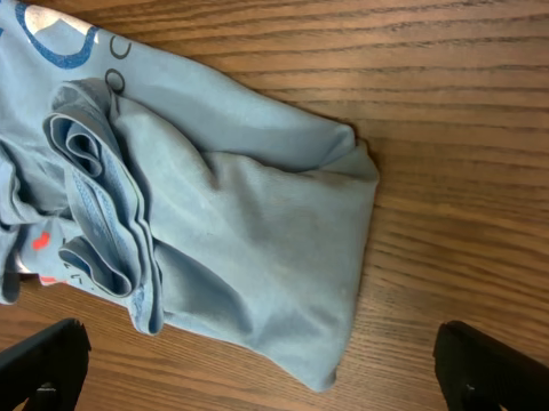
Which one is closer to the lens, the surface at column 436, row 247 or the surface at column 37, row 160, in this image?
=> The surface at column 436, row 247 sits closer.
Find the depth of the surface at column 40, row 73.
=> Roughly 225mm.
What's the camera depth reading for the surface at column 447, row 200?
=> I'd say 197mm.
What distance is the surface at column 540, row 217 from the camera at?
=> It's about 187mm away.
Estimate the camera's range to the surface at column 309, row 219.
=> The depth is 208mm.
